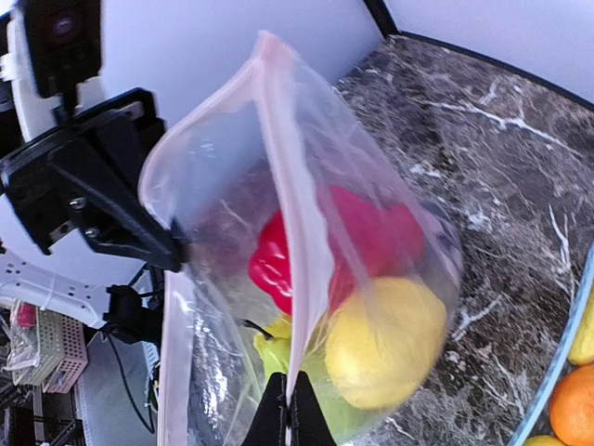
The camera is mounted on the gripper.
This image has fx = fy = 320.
depth of the surface at x=46, y=230
[centimetres] Use a full sentence.
The surface at x=46, y=230 appears at a camera distance of 14.2 cm.

Which sits further from the lens, the surface at x=520, y=63 or the surface at x=81, y=386? Use a full sentence.
In terms of distance to the camera, between the surface at x=81, y=386 and the surface at x=520, y=63 the larger belongs to the surface at x=81, y=386.

Need depth of the surface at x=106, y=278 from the camera. [centimetres] Use a full sentence.
The distance from the camera to the surface at x=106, y=278 is 67.9 cm.

what depth is the surface at x=48, y=340 at
[centimetres] Use a full sentence.
The picture puts the surface at x=48, y=340 at a depth of 61.0 cm.

Need depth of the surface at x=151, y=221 from the camera. [centimetres] Use a full sentence.
The distance from the camera to the surface at x=151, y=221 is 11.9 cm.

